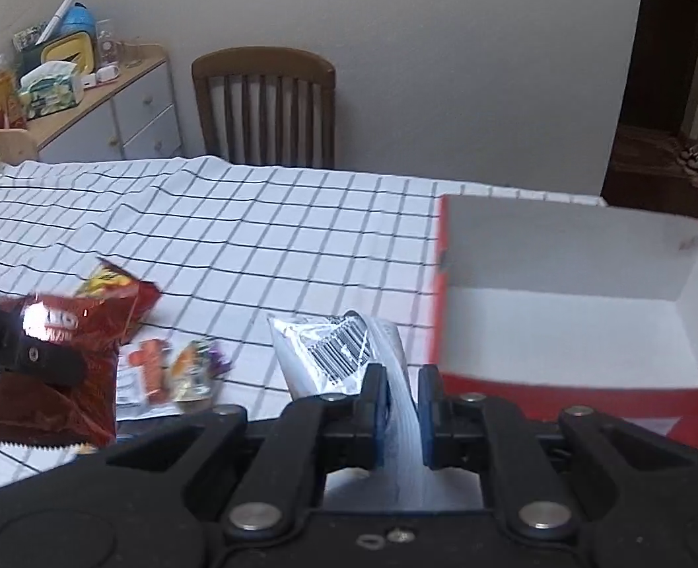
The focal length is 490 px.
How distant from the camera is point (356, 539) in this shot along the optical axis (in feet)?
0.182

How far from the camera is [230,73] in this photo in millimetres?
1230

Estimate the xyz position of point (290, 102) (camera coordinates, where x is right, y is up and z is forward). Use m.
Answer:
(-0.164, 0.482, 1.256)

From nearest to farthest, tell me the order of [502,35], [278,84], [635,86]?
[502,35] < [278,84] < [635,86]

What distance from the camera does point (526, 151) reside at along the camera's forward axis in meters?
1.291

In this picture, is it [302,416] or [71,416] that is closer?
[302,416]

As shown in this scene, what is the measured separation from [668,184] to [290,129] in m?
2.037

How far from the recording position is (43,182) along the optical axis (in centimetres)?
71.6

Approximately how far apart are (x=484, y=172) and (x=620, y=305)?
965 millimetres

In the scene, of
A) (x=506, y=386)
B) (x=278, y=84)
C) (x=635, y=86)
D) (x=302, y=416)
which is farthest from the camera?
(x=635, y=86)

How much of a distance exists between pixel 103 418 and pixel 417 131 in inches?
48.48

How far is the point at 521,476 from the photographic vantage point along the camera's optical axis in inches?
2.58

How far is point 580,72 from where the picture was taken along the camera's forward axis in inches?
43.85

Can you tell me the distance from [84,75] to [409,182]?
3.248 feet

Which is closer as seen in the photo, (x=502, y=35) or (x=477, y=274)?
(x=477, y=274)

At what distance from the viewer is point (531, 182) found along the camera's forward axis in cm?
134.8

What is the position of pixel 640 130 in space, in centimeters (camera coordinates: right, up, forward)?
(180.9, 95.3, 257.7)

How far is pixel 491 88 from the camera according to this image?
3.922ft

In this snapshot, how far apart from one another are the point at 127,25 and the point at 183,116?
0.342 meters

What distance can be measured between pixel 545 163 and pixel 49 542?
144.4 centimetres

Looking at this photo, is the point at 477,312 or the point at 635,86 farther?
the point at 635,86

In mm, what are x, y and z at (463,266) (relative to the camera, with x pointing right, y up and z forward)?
(113, 17, 480)

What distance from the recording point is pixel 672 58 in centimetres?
227.2
